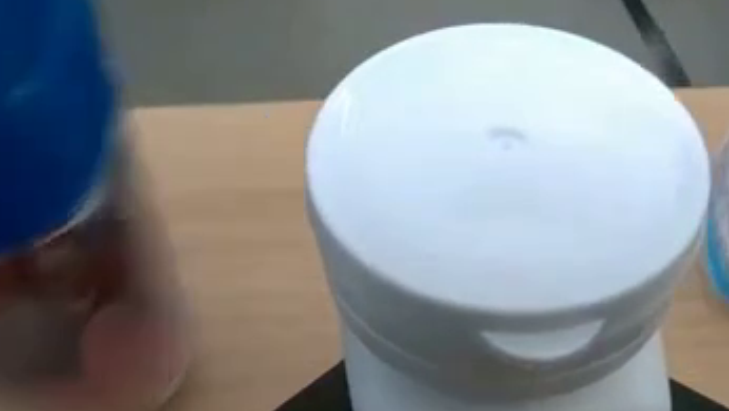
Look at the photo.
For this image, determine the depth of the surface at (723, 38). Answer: 1.982 metres
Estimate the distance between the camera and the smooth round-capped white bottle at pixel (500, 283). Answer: 0.061 metres
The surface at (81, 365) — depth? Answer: 0.112 metres
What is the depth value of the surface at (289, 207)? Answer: 0.171 metres
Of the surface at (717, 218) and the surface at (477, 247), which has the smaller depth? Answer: The surface at (477, 247)
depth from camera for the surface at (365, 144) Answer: 0.071 metres
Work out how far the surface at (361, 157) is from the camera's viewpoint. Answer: 0.070 metres
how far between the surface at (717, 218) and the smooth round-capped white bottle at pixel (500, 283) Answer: 0.113 metres
